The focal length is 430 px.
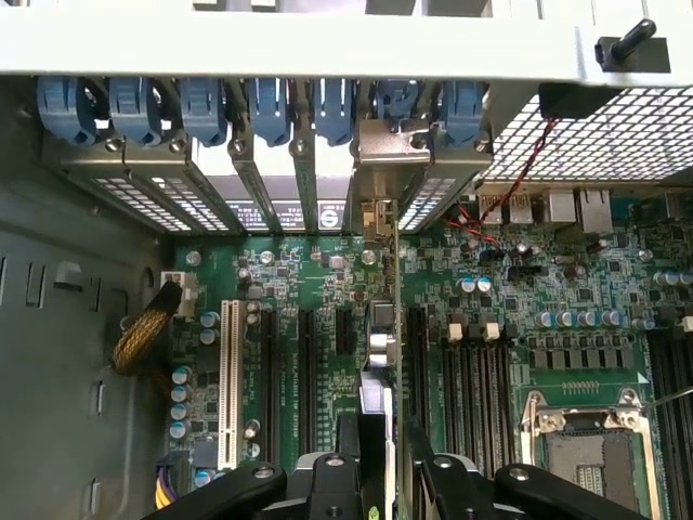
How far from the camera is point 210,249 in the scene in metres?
0.24

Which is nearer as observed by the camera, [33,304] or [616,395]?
[33,304]

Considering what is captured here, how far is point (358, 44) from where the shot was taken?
0.335 ft

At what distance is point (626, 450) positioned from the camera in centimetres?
23.7

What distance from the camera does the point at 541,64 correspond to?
105 mm

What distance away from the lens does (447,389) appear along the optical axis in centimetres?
23.7

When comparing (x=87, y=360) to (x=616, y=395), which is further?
(x=616, y=395)

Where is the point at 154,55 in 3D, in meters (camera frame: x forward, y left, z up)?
(0.099, 0.045, 0.049)

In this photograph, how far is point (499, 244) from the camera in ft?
0.83

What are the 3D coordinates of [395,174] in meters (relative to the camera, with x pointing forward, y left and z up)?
(0.155, -0.018, 0.033)

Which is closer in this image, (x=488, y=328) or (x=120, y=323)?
(x=120, y=323)

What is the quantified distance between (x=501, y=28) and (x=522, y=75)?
13 millimetres

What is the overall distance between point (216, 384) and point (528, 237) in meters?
0.20

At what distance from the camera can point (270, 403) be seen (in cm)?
23.2

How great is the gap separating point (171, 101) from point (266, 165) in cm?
3.6

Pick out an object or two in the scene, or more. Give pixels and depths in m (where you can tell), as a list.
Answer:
- silver processor socket (586, 443): 0.236 m
- gpu (377, 362)

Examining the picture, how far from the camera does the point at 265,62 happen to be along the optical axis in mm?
100

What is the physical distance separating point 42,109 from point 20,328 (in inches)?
2.61
